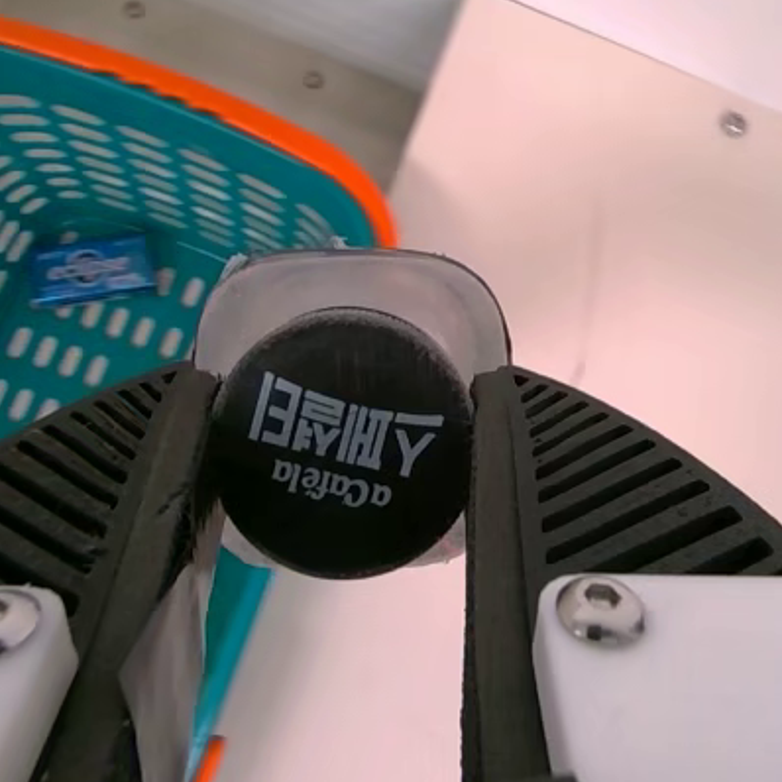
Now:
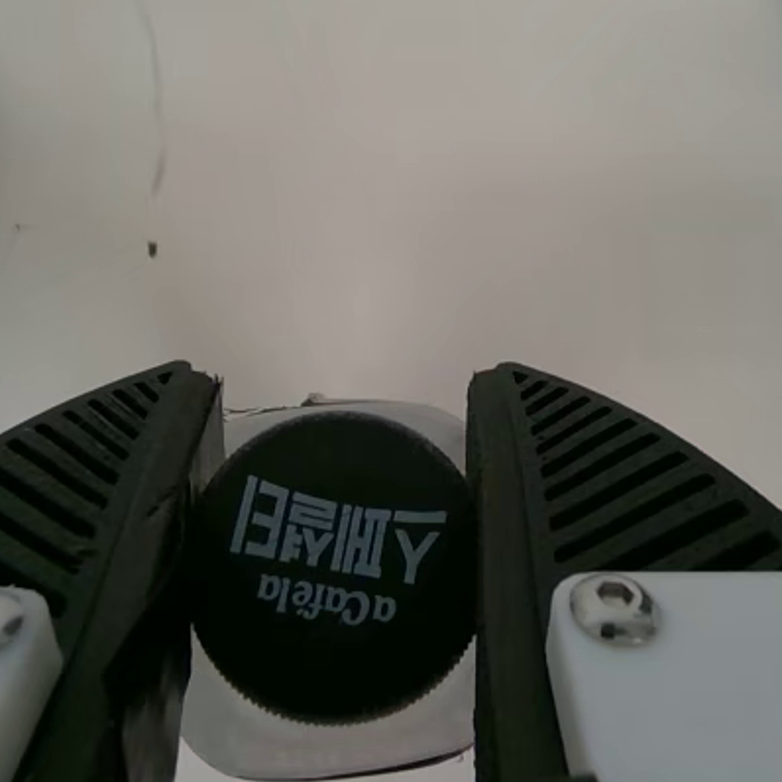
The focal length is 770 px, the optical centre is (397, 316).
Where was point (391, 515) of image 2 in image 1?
moved
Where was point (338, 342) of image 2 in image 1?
hidden
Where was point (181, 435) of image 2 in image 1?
on the gripper
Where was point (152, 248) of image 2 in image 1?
hidden
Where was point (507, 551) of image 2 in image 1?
on the gripper
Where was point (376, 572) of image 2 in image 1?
moved
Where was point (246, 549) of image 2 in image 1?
moved
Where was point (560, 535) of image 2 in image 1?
on the gripper
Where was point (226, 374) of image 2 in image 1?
hidden
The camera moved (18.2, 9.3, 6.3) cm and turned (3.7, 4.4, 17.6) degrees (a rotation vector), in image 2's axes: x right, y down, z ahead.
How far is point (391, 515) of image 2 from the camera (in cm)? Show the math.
In image 1: it moved, so can't triangulate
Estimated depth ≈ 9.7 cm
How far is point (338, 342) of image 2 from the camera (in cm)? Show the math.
In image 1: hidden, so can't triangulate
Estimated depth ≈ 34.0 cm
